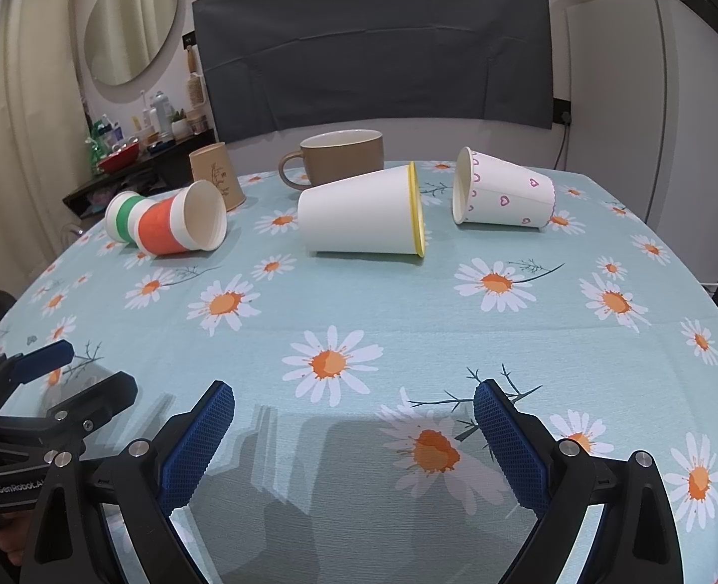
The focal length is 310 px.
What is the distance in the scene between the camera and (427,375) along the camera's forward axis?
15.4cm

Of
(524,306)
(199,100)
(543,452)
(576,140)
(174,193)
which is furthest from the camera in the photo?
(199,100)

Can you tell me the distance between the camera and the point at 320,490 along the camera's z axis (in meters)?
0.111

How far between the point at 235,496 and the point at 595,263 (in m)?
0.311

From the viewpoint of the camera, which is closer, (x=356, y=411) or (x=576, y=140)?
(x=356, y=411)

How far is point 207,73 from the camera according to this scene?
77.5 centimetres

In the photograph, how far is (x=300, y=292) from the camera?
0.218m

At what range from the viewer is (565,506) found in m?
0.043

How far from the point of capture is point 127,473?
0.163ft

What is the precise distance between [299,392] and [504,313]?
0.439 feet

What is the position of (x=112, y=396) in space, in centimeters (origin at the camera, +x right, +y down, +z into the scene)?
(-11.5, 4.9, 10.4)

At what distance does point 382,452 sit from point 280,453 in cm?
4.7

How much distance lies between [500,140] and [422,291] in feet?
2.946

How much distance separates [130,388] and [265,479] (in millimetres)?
80

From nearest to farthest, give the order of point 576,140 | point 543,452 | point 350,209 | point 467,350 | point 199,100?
point 543,452 → point 467,350 → point 350,209 → point 576,140 → point 199,100

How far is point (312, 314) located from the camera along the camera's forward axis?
0.653 ft

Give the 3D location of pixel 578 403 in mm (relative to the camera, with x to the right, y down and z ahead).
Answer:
(117, 58, 125)

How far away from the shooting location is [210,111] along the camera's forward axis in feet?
2.878

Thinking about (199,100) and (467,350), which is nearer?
(467,350)

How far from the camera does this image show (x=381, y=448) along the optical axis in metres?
0.126

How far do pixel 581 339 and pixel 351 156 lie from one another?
0.899 ft

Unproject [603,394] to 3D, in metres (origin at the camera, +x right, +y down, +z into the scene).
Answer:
(0.137, 0.056, 0.125)

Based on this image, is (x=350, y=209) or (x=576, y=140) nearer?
(x=350, y=209)
